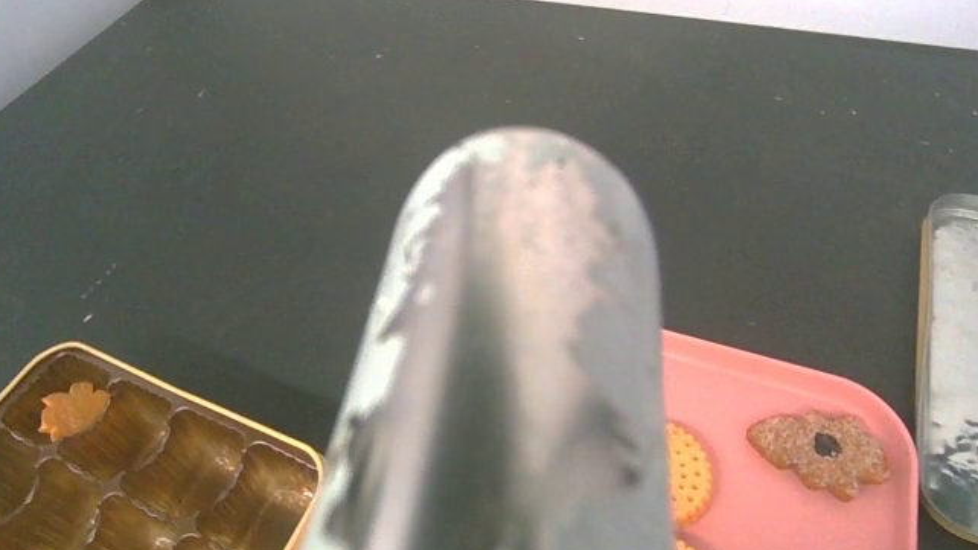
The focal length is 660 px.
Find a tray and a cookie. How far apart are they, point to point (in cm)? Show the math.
Tray: at (774, 532), depth ≈ 27.7 cm
Cookie: at (815, 444), depth ≈ 29.0 cm
Offset across the image ≈ 4.1 cm
Depth offset = 29.0 - 27.7 = 1.3 cm
Straight-line distance = √(offset across the image² + depth offset²) = √(4.1² + 1.3²) = 4.3 cm
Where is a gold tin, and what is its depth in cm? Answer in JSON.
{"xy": [165, 497], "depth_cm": 29.7}
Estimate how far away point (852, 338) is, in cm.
33.1
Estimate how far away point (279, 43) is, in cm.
60.3
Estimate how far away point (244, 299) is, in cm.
40.7
